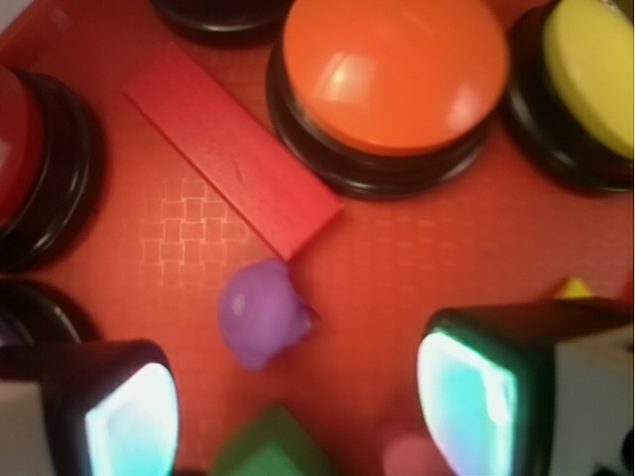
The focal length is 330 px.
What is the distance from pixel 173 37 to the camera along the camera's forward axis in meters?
0.138

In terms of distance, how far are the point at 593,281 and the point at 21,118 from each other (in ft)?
0.732

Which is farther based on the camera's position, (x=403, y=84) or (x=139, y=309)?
(x=139, y=309)

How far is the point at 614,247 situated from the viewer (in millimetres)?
124

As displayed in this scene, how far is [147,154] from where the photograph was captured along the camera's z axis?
0.435 feet

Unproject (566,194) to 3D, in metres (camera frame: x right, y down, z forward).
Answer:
(0.109, -0.020, 0.127)

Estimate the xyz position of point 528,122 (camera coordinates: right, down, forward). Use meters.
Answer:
(0.086, -0.046, 0.118)

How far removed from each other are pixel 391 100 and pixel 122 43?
124 mm

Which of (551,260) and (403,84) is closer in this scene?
(403,84)

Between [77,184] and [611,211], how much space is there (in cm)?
21.6

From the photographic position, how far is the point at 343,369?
0.121 m

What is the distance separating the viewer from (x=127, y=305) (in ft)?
0.412

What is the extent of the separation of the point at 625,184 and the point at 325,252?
0.124 metres

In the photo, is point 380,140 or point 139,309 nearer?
point 380,140

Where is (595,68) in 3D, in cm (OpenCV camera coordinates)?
(10.2, -6.0, 10.0)

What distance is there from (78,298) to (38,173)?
5.1cm

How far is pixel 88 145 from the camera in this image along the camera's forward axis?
0.405 ft

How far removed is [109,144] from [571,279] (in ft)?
0.645

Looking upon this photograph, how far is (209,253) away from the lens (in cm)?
12.7

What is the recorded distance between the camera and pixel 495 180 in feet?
0.420

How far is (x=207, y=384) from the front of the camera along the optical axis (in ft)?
0.399
